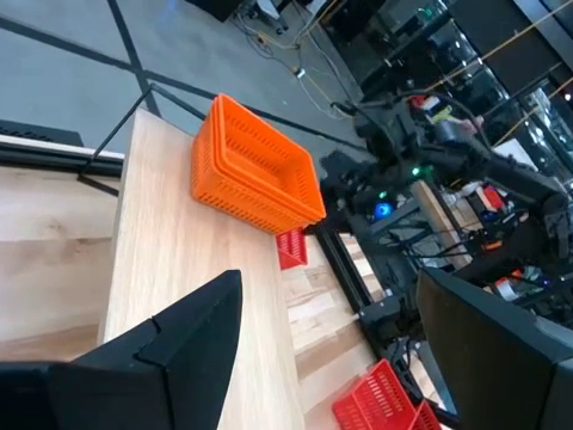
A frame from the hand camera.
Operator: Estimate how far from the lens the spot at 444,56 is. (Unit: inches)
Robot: The distance between the lens and the spot at 444,56 is 157.4 inches.
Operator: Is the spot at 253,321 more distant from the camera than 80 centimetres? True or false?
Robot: False.
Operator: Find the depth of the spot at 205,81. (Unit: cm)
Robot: The z-distance from the camera to the spot at 205,81 is 278.1 centimetres.
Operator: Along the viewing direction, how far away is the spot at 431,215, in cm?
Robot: From the viewpoint of this photo, the spot at 431,215 is 206.1 centimetres away.
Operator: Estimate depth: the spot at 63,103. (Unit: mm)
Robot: The spot at 63,103 sits 1748 millimetres from the camera.
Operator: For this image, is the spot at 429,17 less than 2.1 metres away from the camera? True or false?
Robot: False.
